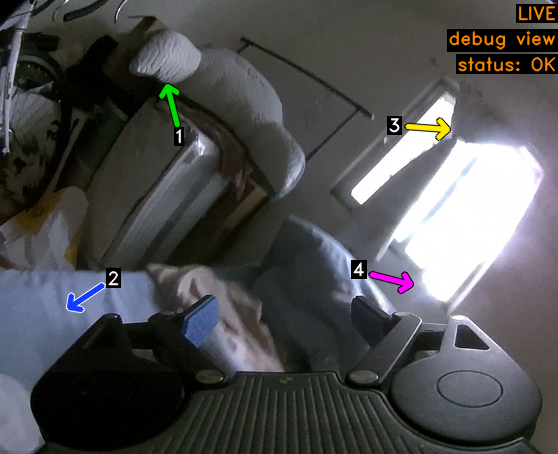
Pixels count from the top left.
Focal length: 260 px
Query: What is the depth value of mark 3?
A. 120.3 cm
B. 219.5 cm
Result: A
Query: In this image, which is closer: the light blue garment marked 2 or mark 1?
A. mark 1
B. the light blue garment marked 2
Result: B
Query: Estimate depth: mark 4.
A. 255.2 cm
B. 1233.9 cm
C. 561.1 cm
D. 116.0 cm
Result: D
